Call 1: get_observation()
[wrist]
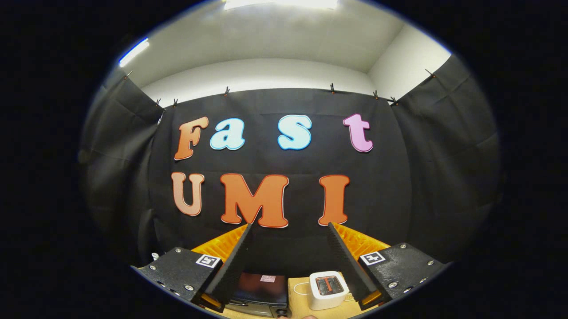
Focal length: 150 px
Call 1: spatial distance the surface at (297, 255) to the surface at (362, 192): 0.483 m
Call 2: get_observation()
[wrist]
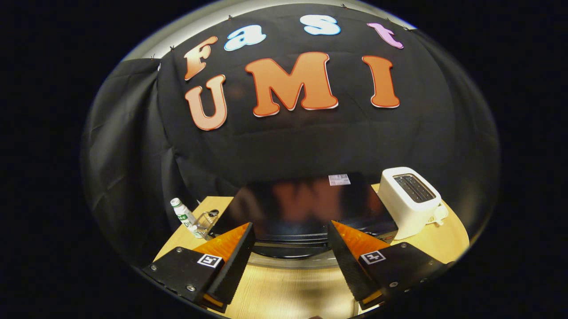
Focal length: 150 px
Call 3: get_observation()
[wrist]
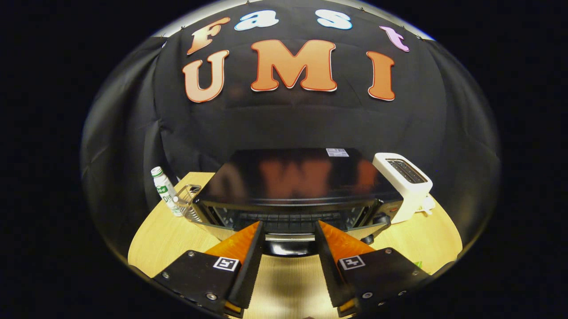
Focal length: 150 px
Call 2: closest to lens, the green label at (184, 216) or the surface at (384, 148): The green label at (184, 216)
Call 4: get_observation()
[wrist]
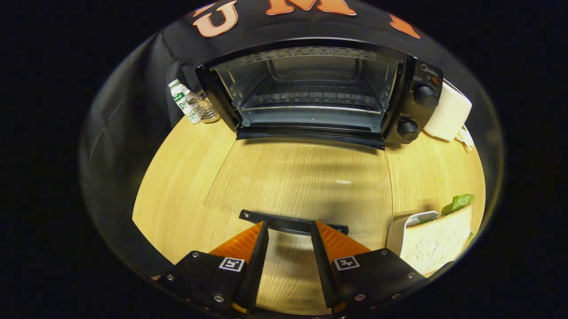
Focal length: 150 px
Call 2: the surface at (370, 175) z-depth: 0.599 m
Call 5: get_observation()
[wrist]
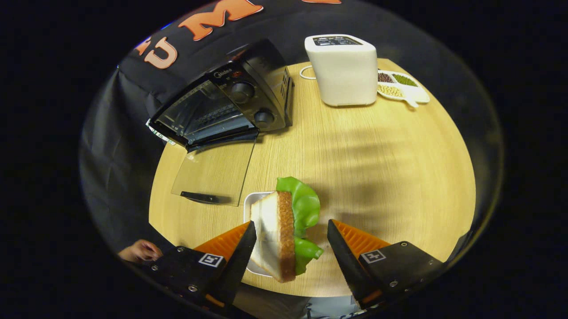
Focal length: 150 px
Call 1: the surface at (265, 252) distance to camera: 0.586 m
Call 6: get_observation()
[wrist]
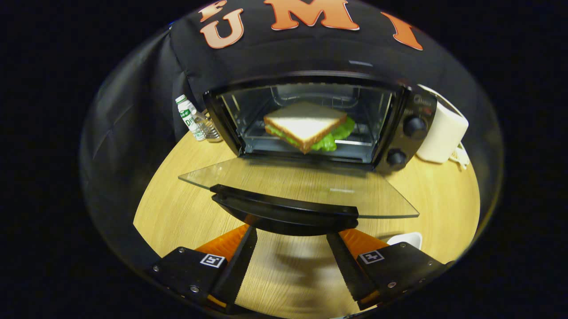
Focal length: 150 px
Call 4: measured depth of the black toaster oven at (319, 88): 0.290 m
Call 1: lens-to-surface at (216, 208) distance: 0.655 m
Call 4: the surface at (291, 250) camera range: 0.172 m
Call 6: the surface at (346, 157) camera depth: 0.242 m
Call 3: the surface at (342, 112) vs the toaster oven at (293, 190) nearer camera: The toaster oven at (293, 190)
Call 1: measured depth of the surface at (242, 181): 0.680 m
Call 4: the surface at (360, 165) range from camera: 0.223 m
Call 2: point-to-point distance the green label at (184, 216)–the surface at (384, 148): 0.797 m
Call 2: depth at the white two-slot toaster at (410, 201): 0.232 m
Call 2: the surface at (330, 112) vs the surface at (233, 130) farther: The surface at (233, 130)
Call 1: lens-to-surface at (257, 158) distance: 0.718 m
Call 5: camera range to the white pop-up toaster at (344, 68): 0.174 m
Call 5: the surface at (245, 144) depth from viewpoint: 0.317 m
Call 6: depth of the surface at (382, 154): 0.191 m
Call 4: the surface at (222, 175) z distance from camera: 0.268 m
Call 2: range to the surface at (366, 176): 0.606 m
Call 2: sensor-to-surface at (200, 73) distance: 0.493 m
